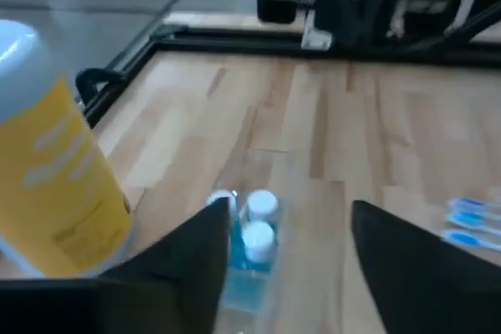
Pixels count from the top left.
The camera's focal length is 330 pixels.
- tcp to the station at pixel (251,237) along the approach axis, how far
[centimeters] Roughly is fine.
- 10 cm in the pointing direction.
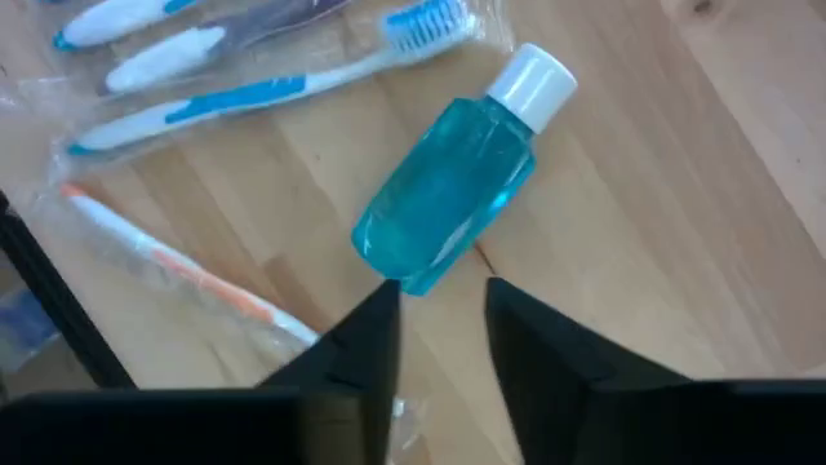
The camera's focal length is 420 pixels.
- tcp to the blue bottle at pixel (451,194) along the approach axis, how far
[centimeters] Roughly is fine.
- 4 cm in the pointing direction.
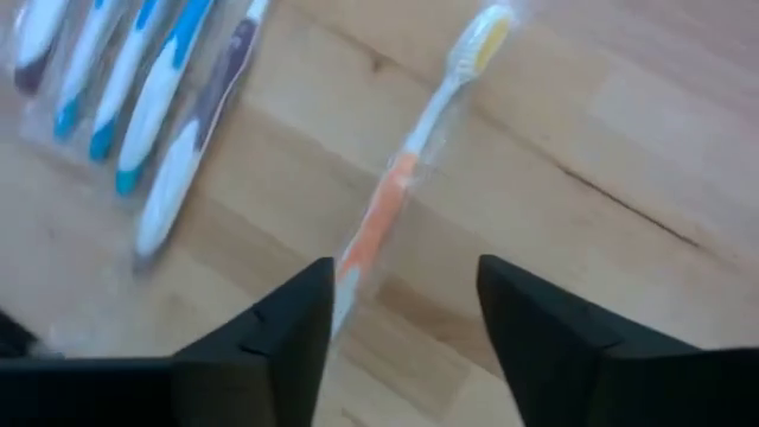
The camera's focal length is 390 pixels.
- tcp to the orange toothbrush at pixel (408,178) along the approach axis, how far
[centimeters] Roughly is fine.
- 6 cm in the pointing direction.
